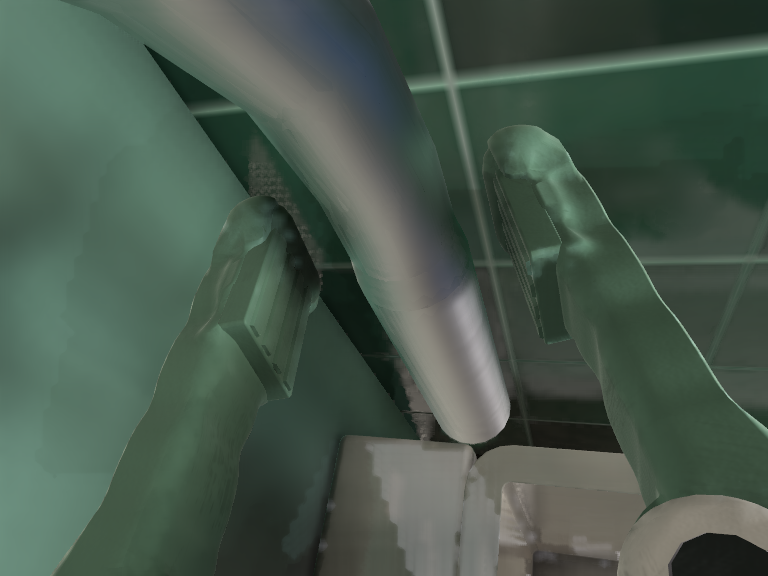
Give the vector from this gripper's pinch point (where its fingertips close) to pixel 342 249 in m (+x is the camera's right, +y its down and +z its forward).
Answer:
(-0.031, -0.011, 0.270)

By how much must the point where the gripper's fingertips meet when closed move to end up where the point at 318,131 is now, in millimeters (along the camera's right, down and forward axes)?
(-12, -6, -54)

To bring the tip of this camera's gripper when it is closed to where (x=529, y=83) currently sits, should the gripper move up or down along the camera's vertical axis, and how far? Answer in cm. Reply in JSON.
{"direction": "up", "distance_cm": 7.6}

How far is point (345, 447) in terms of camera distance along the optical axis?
49.0cm

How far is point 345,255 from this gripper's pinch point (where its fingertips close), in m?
0.277

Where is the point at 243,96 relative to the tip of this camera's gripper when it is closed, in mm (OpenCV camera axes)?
(-20, -9, -62)

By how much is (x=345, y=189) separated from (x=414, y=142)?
0.043 ft

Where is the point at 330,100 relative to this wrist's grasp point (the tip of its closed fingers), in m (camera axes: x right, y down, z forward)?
(-0.010, -0.009, -0.058)

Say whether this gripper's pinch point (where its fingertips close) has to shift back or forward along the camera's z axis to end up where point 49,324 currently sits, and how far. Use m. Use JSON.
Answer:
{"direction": "forward", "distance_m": 0.094}

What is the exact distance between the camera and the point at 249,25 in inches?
2.47

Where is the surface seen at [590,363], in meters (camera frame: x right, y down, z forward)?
(0.033, 0.012, 0.095)

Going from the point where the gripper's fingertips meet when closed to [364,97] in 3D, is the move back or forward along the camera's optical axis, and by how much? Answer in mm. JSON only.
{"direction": "back", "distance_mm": 55}

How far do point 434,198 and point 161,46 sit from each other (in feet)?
0.173

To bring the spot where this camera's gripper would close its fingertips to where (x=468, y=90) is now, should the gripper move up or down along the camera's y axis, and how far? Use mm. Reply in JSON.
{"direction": "up", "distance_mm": 76}

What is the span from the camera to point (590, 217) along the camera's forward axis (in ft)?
0.330

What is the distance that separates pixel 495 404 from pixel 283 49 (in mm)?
134

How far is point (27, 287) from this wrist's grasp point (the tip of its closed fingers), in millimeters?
160

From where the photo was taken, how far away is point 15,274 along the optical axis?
0.216 meters

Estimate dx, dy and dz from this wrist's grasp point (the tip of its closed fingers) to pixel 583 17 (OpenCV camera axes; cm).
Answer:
(7.6, -9.1, 9.8)

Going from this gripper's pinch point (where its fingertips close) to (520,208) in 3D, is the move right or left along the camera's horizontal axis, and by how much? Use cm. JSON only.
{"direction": "right", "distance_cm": 2.2}
